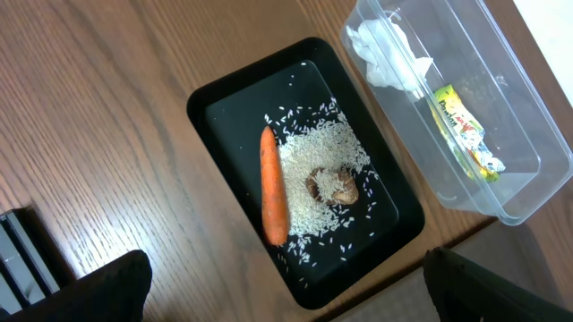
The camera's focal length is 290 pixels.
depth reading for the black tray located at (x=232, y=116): 34.9 centimeters
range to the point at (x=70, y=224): 30.2 centimeters
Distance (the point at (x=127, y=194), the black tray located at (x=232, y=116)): 14.5 centimeters
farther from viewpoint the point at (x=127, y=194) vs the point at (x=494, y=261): The point at (x=494, y=261)
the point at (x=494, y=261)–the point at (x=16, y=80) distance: 63.9 centimeters
